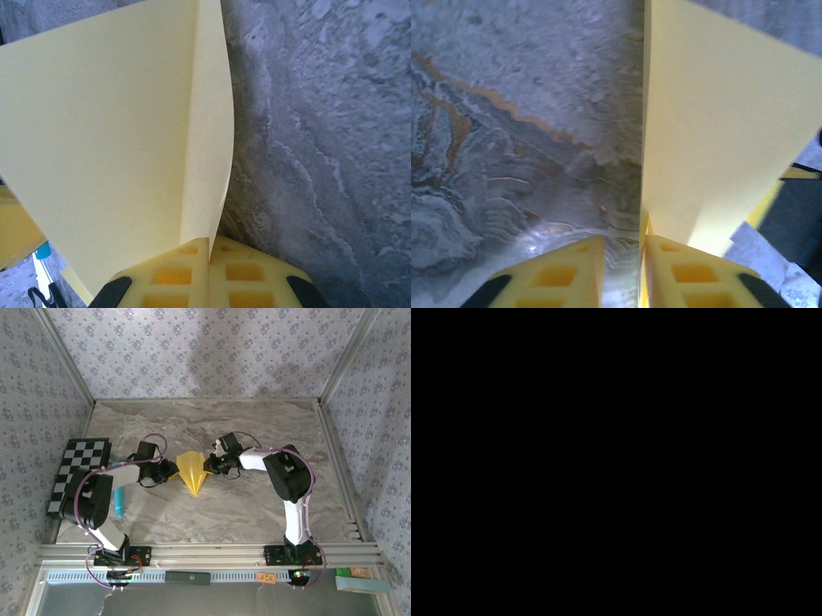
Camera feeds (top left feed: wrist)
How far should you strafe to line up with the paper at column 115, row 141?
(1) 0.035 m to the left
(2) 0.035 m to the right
1
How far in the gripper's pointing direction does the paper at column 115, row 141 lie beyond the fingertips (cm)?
1.6 cm
